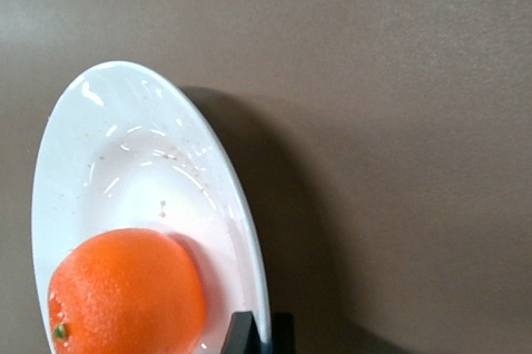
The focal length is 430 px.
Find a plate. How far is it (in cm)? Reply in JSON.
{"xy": [131, 158], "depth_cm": 23.1}
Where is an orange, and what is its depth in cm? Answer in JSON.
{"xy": [127, 298], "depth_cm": 17.7}
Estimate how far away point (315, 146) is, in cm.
17.2
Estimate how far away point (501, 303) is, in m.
0.13
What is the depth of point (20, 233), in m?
0.39
